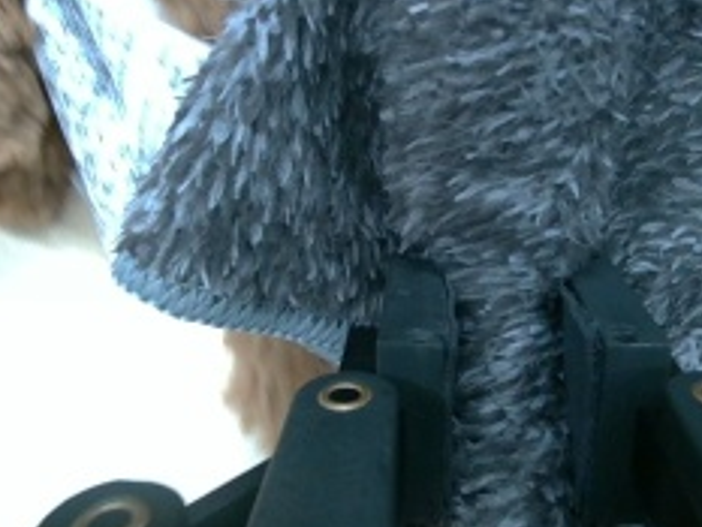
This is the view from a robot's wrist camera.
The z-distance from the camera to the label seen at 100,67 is 0.142 m.
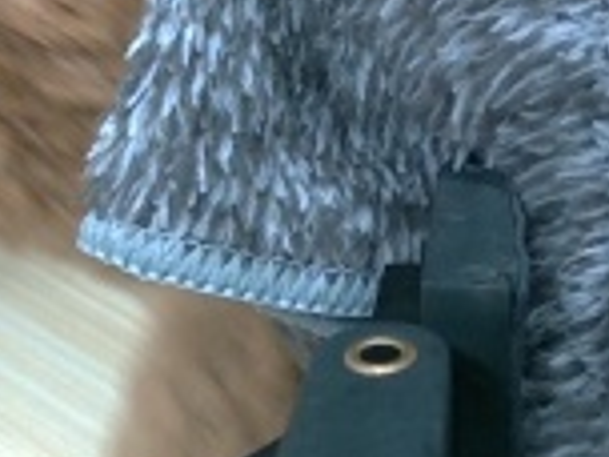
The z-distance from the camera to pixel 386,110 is 0.094 m.
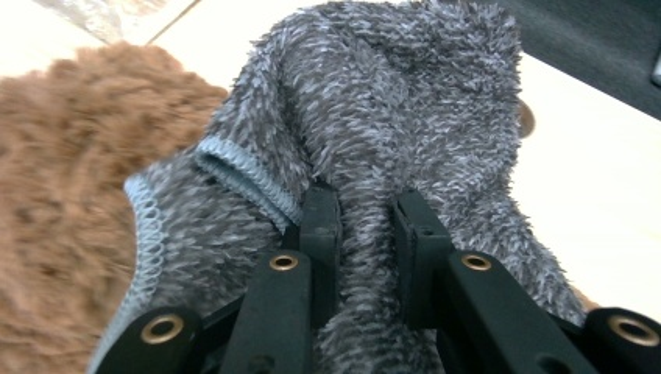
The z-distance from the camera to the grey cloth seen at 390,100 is 0.110 m.
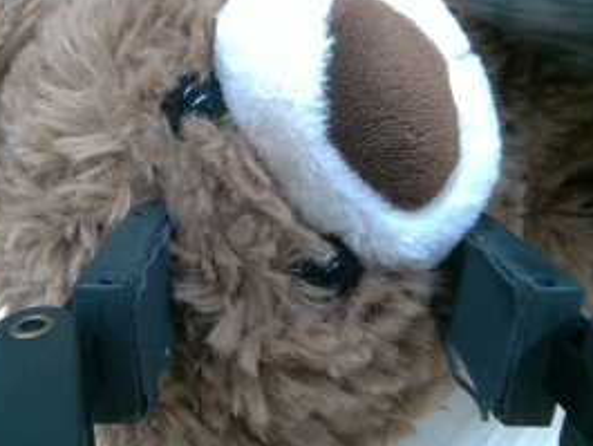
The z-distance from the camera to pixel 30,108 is 0.106 m.
